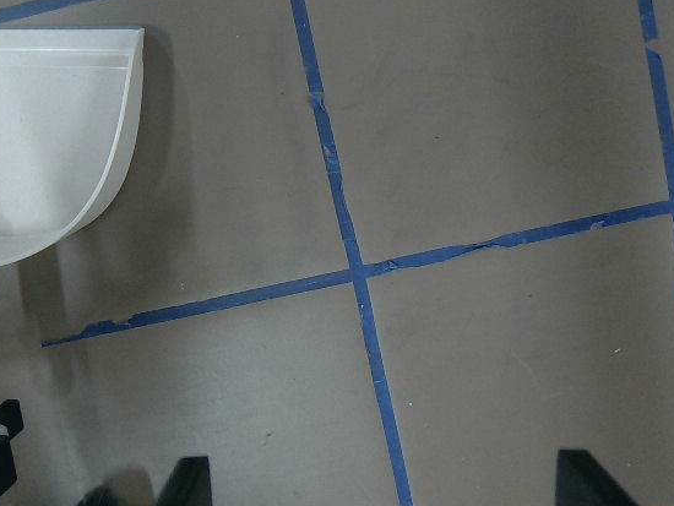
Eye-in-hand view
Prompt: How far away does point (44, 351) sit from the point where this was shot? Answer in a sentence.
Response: Point (44, 351) lies at roughly 17.4 inches from the camera.

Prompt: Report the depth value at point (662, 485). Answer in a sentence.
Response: The depth at point (662, 485) is 17.2 inches.

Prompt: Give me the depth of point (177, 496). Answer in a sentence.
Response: The estimated depth of point (177, 496) from the camera is 4.9 inches.

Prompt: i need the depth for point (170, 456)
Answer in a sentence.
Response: Measured from the camera, point (170, 456) is 17.6 inches away.

